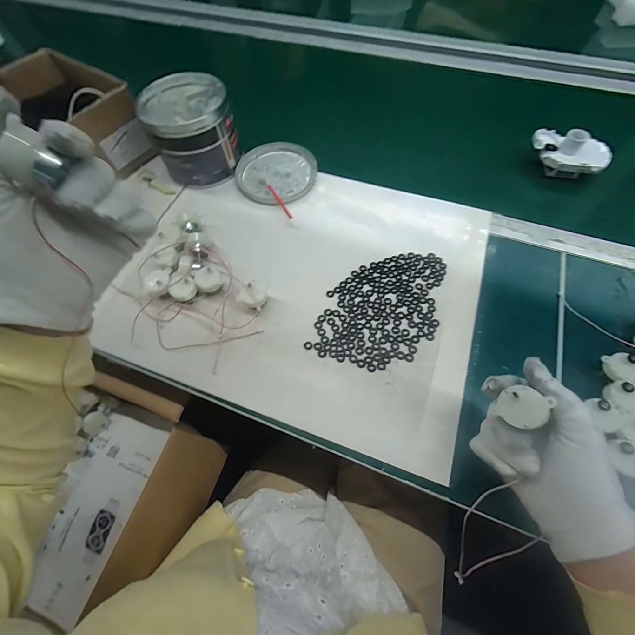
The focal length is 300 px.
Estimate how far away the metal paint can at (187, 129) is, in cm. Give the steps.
Endpoints: (188, 71), (187, 186)
Physical size ≈ 18.2 cm
Apparent size = sqrt((188 - 187)^2 + (186 - 71)^2) = 115 px
Distance = focal length * physical size / apparent size = 300 * 18.2 / 115 = 47.5 cm
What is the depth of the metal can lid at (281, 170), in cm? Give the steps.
Endpoints: (234, 172), (317, 172)
Physical size ≈ 13.7 cm
Apparent size = 317 - 234 = 83 px
Distance = focal length * physical size / apparent size = 300 * 13.7 / 83 = 49.5 cm
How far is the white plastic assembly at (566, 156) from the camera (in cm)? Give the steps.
Endpoints: (533, 148), (610, 149)
Physical size ≈ 11.8 cm
Apparent size = sqrt((610 - 533)^2 + (149 - 148)^2) = 77 px
Distance = focal length * physical size / apparent size = 300 * 11.8 / 77 = 46.0 cm
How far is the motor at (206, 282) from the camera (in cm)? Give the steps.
Endpoints: (193, 280), (223, 280)
Physical size ≈ 4.0 cm
Apparent size = 223 - 193 = 30 px
Distance = focal length * physical size / apparent size = 300 * 4.0 / 30 = 40.0 cm
